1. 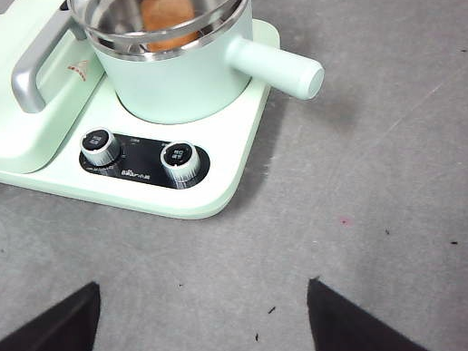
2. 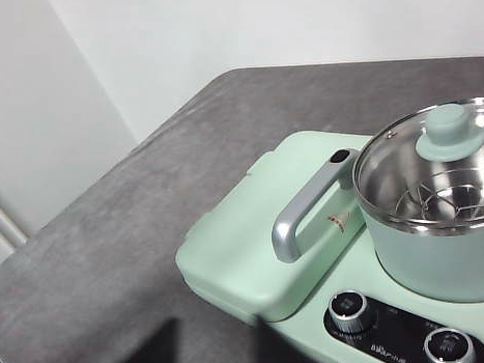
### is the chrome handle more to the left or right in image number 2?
Right

